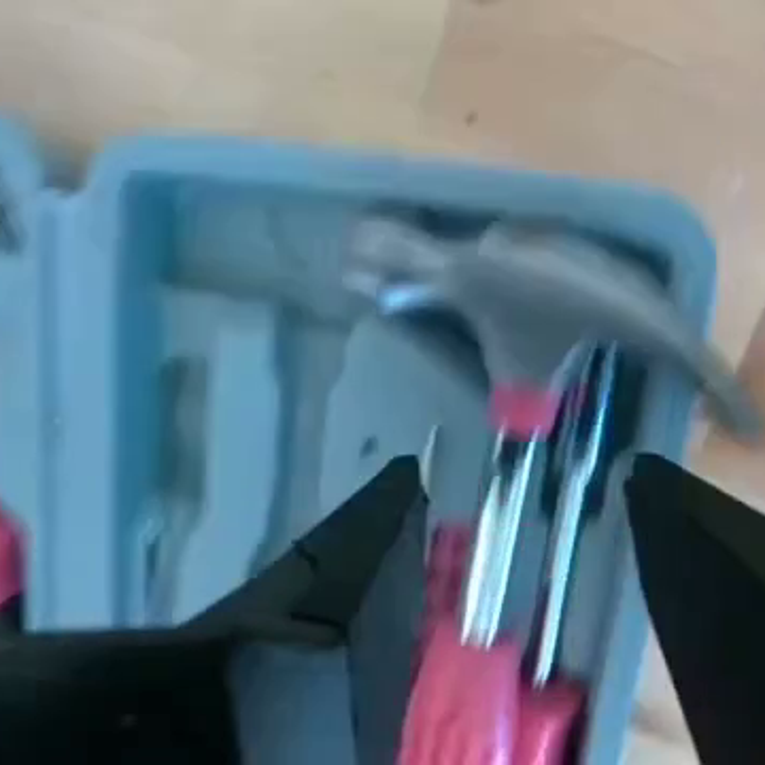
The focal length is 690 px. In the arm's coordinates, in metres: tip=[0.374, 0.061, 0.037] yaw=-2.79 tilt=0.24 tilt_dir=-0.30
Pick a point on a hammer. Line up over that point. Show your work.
Hammer: pixel (511, 460)
Where the gripper would land: (554, 447)
Gap right in the picture ≈ -0.009 m
Gap up in the picture ≈ -0.003 m
Picture right, in the arm's axes = (cos(yaw), sin(yaw)) = (cos(-2.79), sin(-2.79)) = (-0.939, -0.344)
Picture up, in the arm's axes = (-sin(yaw), cos(yaw)) = (0.344, -0.939)
Move = gap right × picture right + gap up × picture up = -0.009 × (-0.939, -0.344) + (-0.003) × (0.344, -0.939) = (0.007, 0.006) m
Target = tip + move = (0.374, 0.061) + (0.007, 0.006) = (0.381, 0.067) m
Length of the move = √(0.007² + 0.006²) = 0.009 m
Lined up to begin with (within 0.02 m)? 0.009 < 0.02, so yes
